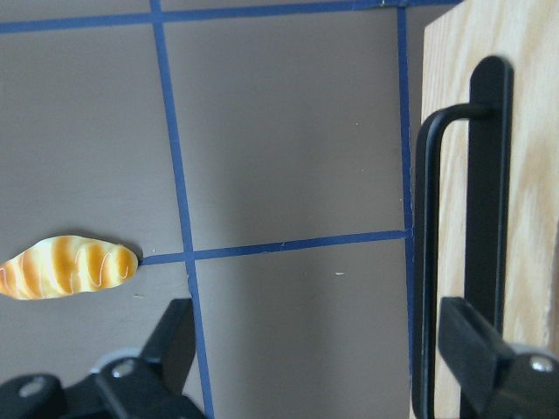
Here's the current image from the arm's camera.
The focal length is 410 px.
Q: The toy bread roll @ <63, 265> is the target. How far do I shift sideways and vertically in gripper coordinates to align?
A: left 22.8 centimeters and down 6.2 centimeters
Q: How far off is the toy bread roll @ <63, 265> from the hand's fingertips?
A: 31.9 centimeters
